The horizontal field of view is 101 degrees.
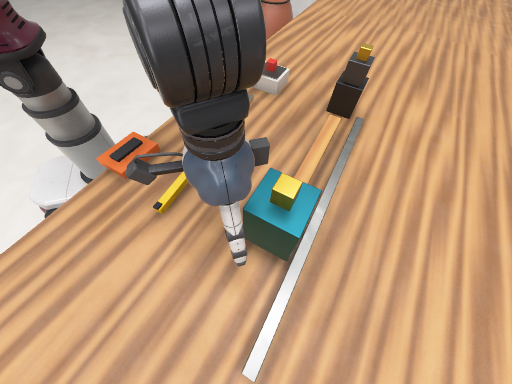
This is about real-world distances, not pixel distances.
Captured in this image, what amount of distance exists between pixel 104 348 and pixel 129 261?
13.9 cm

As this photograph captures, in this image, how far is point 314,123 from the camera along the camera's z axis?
675mm

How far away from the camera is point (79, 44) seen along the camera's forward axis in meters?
2.638

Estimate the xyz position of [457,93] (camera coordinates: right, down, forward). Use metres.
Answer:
(0.761, -0.372, 0.804)

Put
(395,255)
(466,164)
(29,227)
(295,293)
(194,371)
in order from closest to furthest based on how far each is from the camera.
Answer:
(194,371) → (295,293) → (395,255) → (466,164) → (29,227)

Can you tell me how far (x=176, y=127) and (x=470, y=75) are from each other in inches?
46.86

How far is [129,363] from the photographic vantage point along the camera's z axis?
1.102ft

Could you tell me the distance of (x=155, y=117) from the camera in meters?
1.945

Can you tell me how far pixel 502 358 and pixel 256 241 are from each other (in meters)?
0.457

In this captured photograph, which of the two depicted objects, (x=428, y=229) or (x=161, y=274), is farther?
(x=428, y=229)

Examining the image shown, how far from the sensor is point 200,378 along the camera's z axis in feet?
1.081

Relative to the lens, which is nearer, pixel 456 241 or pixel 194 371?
pixel 194 371

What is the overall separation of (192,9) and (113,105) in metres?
2.428

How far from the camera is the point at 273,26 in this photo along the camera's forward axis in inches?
92.65

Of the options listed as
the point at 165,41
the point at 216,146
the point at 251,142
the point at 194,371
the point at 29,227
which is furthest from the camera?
the point at 29,227

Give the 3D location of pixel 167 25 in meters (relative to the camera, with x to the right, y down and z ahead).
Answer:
(-0.044, -0.083, 0.106)

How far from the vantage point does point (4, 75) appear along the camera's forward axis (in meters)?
0.509

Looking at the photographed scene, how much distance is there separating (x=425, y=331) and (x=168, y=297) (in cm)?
46.2

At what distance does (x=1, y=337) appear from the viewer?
347mm

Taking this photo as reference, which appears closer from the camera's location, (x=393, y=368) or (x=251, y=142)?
(x=251, y=142)

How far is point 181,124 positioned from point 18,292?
19.32 inches

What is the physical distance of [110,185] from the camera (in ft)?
1.696

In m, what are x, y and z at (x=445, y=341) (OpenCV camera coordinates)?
(0.328, 0.259, 0.369)
